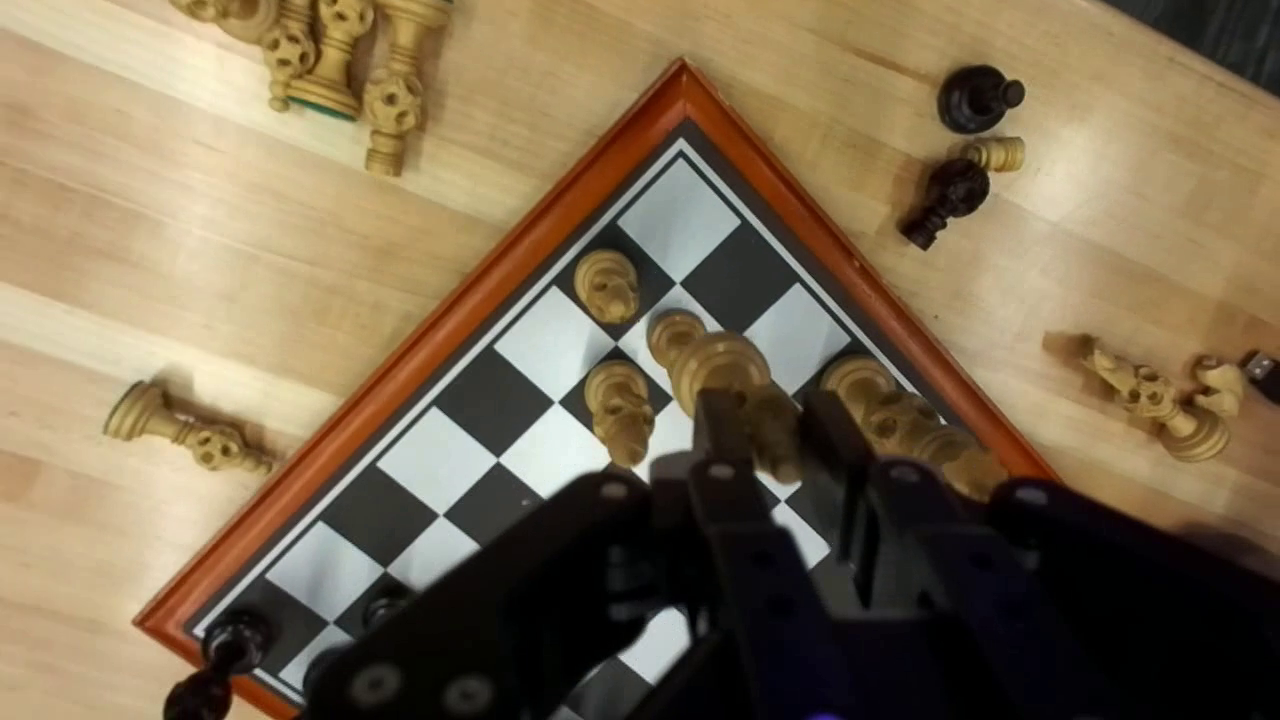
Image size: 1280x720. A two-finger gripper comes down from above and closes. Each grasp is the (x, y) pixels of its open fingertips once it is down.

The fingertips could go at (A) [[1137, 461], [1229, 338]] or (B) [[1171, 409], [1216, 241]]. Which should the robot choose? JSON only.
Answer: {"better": "A", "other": "finger_hits_object"}

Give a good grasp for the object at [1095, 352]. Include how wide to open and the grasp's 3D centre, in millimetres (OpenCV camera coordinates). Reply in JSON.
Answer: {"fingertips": [[1128, 465], [1154, 317]], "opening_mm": 82, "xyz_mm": [263, 18, 387]}

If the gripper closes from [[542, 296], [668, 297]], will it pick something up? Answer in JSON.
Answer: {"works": true}

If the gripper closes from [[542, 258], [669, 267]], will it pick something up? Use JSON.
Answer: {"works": false, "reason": "slips"}

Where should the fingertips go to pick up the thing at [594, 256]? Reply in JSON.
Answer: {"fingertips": [[582, 320], [633, 245]]}

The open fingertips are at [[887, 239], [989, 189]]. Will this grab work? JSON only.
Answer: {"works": true}

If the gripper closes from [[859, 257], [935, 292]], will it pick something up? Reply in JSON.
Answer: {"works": false, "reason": "misses"}

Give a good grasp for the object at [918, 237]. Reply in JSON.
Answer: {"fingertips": [[898, 185], [974, 223]]}

